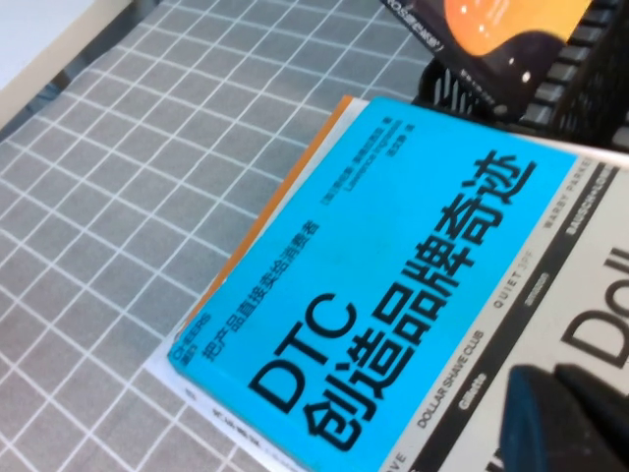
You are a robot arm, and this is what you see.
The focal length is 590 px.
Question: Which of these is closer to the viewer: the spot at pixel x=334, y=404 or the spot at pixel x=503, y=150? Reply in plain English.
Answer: The spot at pixel x=334, y=404 is in front.

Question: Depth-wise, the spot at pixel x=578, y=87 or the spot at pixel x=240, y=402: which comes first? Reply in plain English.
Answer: The nearer one is the spot at pixel x=240, y=402.

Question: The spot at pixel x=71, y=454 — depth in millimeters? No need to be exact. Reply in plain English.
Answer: Estimated at 407 mm.

